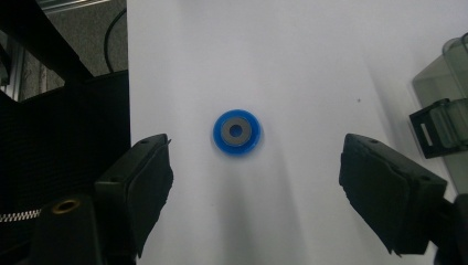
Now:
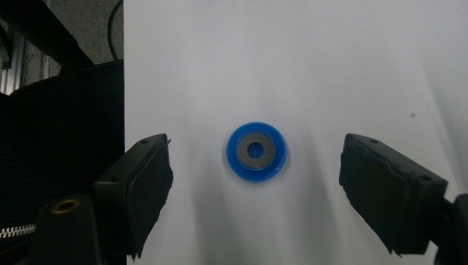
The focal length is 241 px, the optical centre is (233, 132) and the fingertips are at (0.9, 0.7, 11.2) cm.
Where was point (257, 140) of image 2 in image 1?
[237, 123]
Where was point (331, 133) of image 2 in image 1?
[295, 116]
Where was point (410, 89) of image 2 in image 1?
[356, 81]
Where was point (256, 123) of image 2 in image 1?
[236, 110]
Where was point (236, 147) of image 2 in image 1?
[221, 128]
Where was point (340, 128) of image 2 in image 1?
[302, 113]
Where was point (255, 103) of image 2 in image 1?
[236, 94]
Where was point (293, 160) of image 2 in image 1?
[266, 138]
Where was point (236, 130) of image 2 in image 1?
[221, 116]
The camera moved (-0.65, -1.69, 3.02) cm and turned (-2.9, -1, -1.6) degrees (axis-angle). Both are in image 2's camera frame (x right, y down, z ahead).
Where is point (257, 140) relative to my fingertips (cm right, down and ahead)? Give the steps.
Match in image 1: (237, 123)
Lens distortion: small
With the camera's turn undone = (237, 123) rotated by (2.9, 1, 1.6) degrees = (242, 111)
Disparity in y = 111 - 140 = -29 px
Pixels from centre = 111 - 132 = -21 px
Depth = (focal length * move down - pixels from centre * move ahead) / disparity = (241 * (-1.69) - (-21) * 3.02) / (-29) = (-407.29 - (-63.42)) / (-29) = -343.87 / (-29) = 11.9 cm
Right of the camera = (x - centre x) * depth / focal length = (257 - 233) * 11.9 / 241 = 1.2 cm
Down from the camera = (y - centre y) * depth / focal length = (140 - 132) * 11.9 / 241 = 0.4 cm
From the fingertips = (right, down, depth) - fingertips = (1.2, 0.4, 11.9) - (0.9, 0.7, 11.2) = (0.3, -0.3, 0.7) cm
Would the fingertips close on that exact spot? maybe
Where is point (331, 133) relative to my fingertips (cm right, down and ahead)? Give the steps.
Match in image 1: (295, 116)
Lens distortion: small
With the camera's turn undone = (295, 116) rotated by (2.9, 1, 1.6) degrees = (300, 105)
Disparity in x = 300 - 331 = -31 px
Pixels from centre = 300 - 233 = 67 px
Depth = (focal length * move right - pixels from centre * move ahead) / disparity = (241 * (-0.65) - 67 * 3.02) / (-31) = (-156.65 - 202.34) / (-31) = -358.99 / (-31) = 11.6 cm
Right of the camera = (x - centre x) * depth / focal length = (331 - 233) * 11.6 / 241 = 4.7 cm
Down from the camera = (y - centre y) * depth / focal length = (133 - 132) * 11.6 / 241 = 0.0 cm
From the fingertips = (right, down, depth) - fingertips = (4.7, 0.0, 11.6) - (0.9, 0.7, 11.2) = (3.8, -0.7, 0.4) cm
Would the fingertips close on that exact spot? maybe
